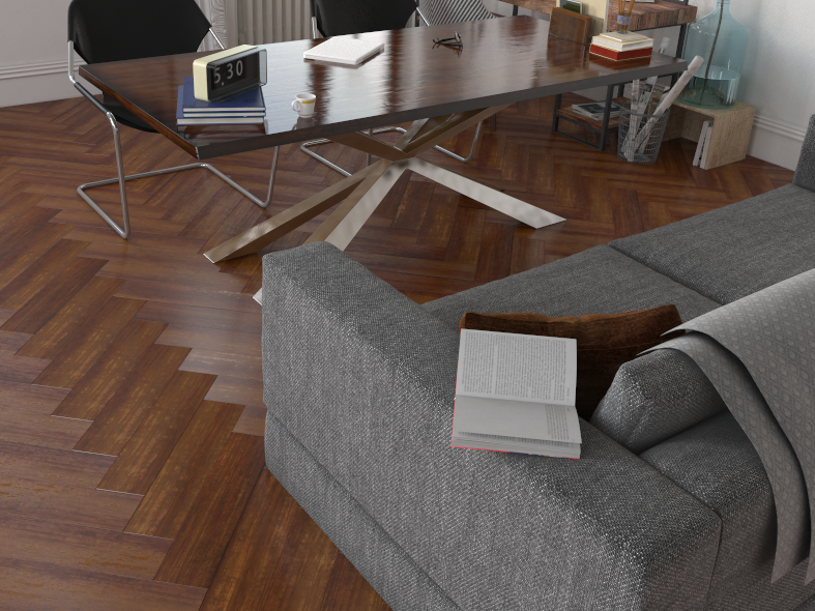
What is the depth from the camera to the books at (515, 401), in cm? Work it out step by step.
Edge pixels: (455, 393), (575, 393)
Actual span across the line of sight: about 22.4 cm
Span in the image = 575 - 455 = 120 px
Focal length: about 920 px
Depth = focal length * actual span / span in the image = 920 * 22.4 / 120 = 171.7 cm
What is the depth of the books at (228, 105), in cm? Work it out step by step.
Edge pixels: (182, 94), (262, 94)
Actual span across the line of sight: about 25.8 cm
Span in the image = 262 - 182 = 80 px
Depth = focal length * actual span / span in the image = 920 * 25.8 / 80 = 296.7 cm
